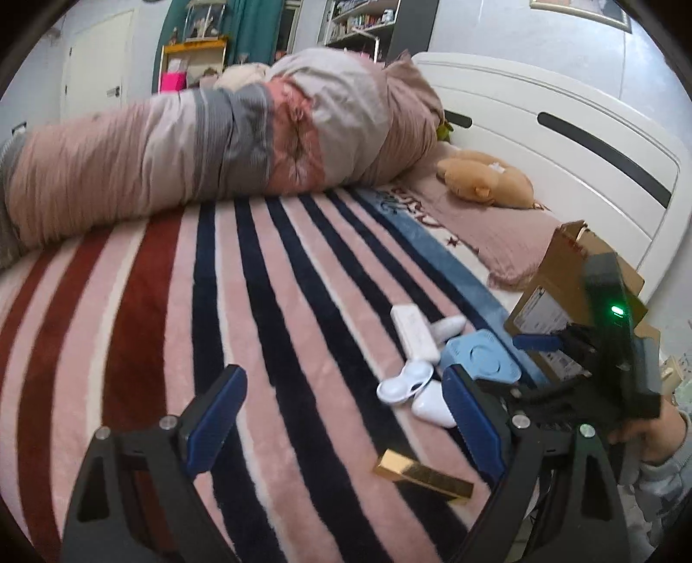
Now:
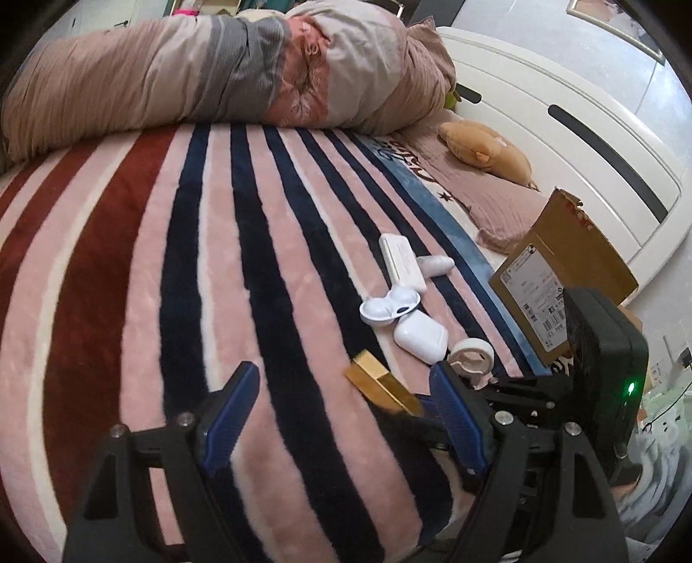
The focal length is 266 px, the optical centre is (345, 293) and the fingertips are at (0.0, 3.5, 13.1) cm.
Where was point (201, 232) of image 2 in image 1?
[223, 332]
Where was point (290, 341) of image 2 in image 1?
[316, 430]
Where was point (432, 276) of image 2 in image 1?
[445, 339]
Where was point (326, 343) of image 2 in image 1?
[348, 427]
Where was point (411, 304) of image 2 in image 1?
[424, 379]
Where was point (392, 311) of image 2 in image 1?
[406, 389]
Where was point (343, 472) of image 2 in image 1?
[368, 532]
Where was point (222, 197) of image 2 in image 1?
[236, 291]
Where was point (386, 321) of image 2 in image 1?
[402, 400]
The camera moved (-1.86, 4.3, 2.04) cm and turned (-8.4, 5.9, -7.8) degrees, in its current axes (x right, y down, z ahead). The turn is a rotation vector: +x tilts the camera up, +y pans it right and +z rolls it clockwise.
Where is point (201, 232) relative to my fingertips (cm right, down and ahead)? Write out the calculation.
Same point in image 1: (223, 332)
Lens distortion: too large to triangulate
Depth ≈ 22.2 cm
Right of the camera ≈ -13.7 cm
Down from the camera ≈ -5.8 cm
Offset = (right, down, depth) - fingertips = (-13.7, -5.8, 22.2) - (0.0, 3.5, 13.1) = (-13.7, -9.3, 9.1) cm
Between the fingers? no
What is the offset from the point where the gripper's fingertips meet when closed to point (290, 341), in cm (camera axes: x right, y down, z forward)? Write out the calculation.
Same point in image 1: (316, 430)
Lens distortion: too large to triangulate
Depth ≈ 18.9 cm
Right of the camera = (x - centre x) * depth / focal length = (290 - 345) * 18.9 / 266 = -3.9 cm
Down from the camera = (y - centre y) * depth / focal length = (341 - 293) * 18.9 / 266 = 3.4 cm
Offset = (right, down, depth) - fingertips = (-3.9, 3.4, 18.9) - (0.0, 3.5, 13.1) = (-3.9, -0.1, 5.8) cm
Between the fingers? no
